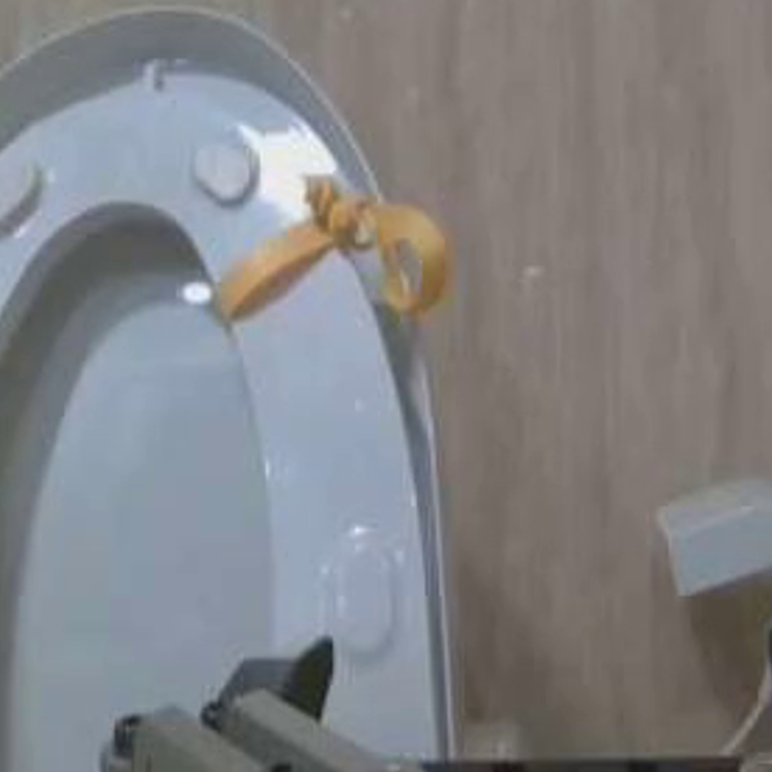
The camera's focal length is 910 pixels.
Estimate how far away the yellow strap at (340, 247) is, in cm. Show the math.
Real span ~ 10.5 cm
Opposite edges: (257, 250), (447, 245)
Span in pixels = sqrt((447 - 257)**2 + (250 - 245)**2) = 190 px
Depth = focal length * real span / span in pixels = 910 * 10.5 / 190 = 50.3 cm
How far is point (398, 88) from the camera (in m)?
0.804
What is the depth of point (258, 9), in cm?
81.3
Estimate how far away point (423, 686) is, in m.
0.429
